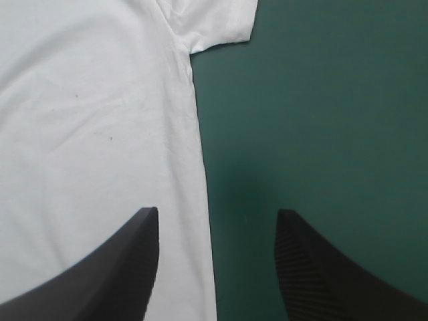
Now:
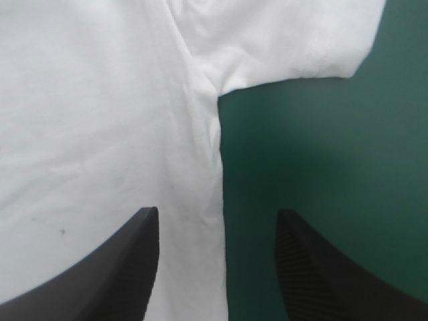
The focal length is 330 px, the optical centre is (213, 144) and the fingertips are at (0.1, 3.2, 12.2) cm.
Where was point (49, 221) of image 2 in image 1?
[104, 132]
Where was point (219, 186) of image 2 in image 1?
[194, 103]
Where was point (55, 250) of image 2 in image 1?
[107, 150]
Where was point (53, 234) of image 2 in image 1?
[106, 140]
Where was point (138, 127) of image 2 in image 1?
[151, 74]
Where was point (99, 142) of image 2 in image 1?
[131, 86]
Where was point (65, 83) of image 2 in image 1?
[113, 59]
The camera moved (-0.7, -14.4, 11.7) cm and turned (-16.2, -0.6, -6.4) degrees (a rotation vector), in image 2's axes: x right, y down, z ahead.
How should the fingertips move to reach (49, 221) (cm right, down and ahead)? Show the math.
Same point in image 1: (104, 132)
Lens distortion: small
Without the rotation = (104, 132) rotated by (16.2, 0.6, 6.4) degrees = (109, 22)
Parallax in y = 22 − 221 = -199 px
Pixels from centre = 22 − 144 = -122 px
Depth = (focal length × move down − pixels from centre × move ahead) / parallax = (330 × (-14.4) − (-122) × 11.7) / (-199) = (-4752 − (-1427.4)) / (-199) = -3324.6 / (-199) = 16.7 cm
Right of the camera = (x − centre x) × depth / focal length = (49 − 213) × 16.7 / 330 = -8.3 cm
Down from the camera = (y − centre y) × depth / focal length = (221 − 144) × 16.7 / 330 = 3.9 cm
Offset = (right, down, depth) − fingertips = (-8.3, 3.9, 16.7) − (0.1, 3.2, 12.2) = (-8.4, 0.7, 4.5) cm
Is that point where the fingertips would close? no
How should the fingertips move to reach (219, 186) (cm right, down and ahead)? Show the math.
Same point in image 1: (194, 103)
Lens distortion: small
Without the rotation = (194, 103) rotated by (16.2, 0.6, 6.4) degrees = (207, 0)
Parallax in y = 0 − 186 = -186 px
Pixels from centre = 0 − 144 = -144 px
Depth = (focal length × move down − pixels from centre × move ahead) / parallax = (330 × (-14.4) − (-144) × 11.7) / (-186) = (-4752 − (-1684.8)) / (-186) = -3067.2 / (-186) = 16.5 cm
Right of the camera = (x − centre x) × depth / focal length = (219 − 213) × 16.5 / 330 = 0.3 cm
Down from the camera = (y − centre y) × depth / focal length = (186 − 144) × 16.5 / 330 = 2.1 cm
Offset = (right, down, depth) − fingertips = (0.3, 2.1, 16.5) − (0.1, 3.2, 12.2) = (0.2, -1.1, 4.3) cm
Is that point where the fingertips would close? no
